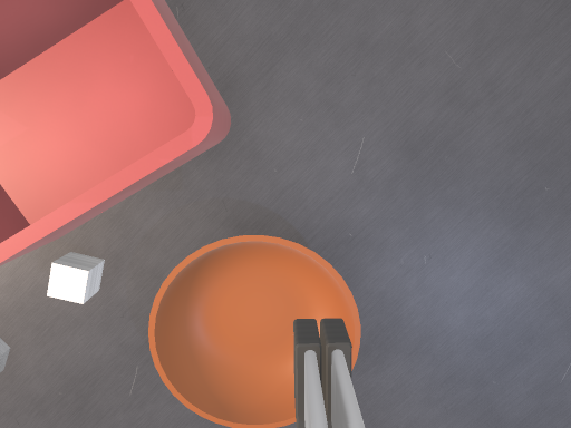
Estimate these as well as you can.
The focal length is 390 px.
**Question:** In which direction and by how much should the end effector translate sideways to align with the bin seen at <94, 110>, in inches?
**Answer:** It comes to 4.0 inches left.

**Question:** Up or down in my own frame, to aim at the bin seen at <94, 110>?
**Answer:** Up, as the camera sees it.

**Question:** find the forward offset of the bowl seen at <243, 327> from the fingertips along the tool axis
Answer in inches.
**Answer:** Looks like 3.7 inches.

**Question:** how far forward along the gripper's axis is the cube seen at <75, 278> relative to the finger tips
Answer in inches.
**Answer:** Estimated 3.1 inches.

